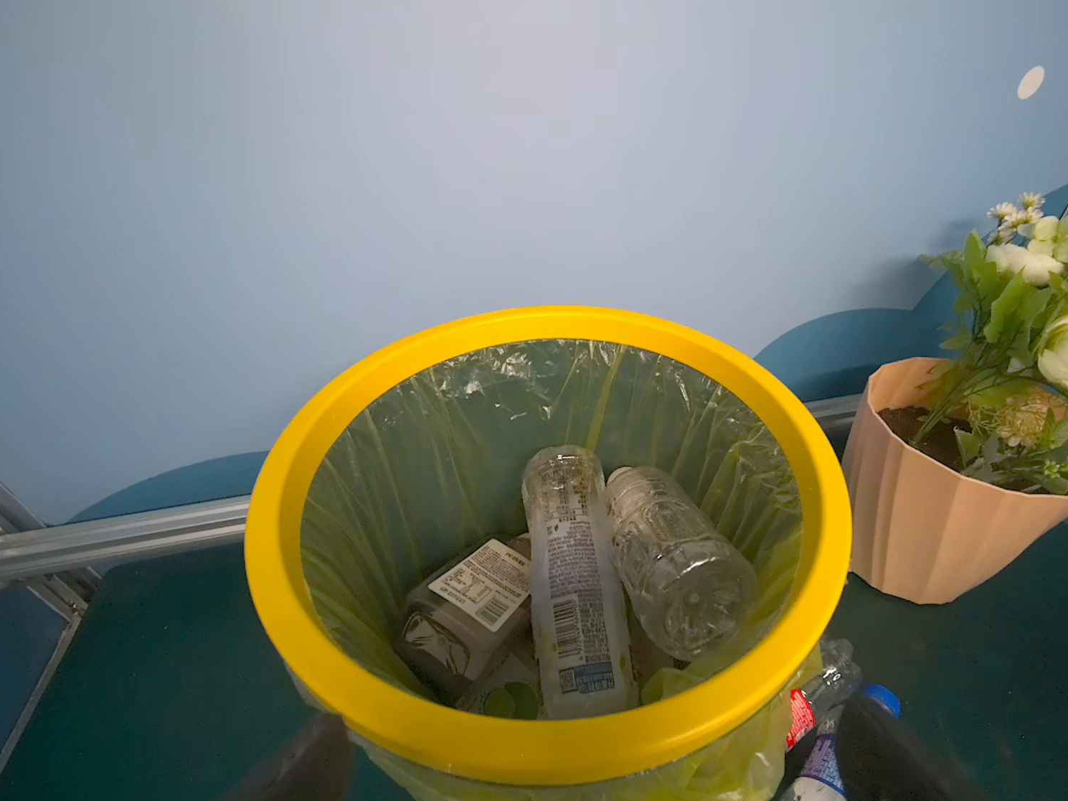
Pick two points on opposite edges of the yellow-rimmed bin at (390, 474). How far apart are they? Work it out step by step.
Actual size ≈ 22.6 cm
Opposite edges: (247, 571), (846, 571)
Size in the image = 846 - 247 = 599 px
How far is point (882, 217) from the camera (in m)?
0.501
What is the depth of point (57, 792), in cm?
38.0
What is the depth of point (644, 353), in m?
0.314
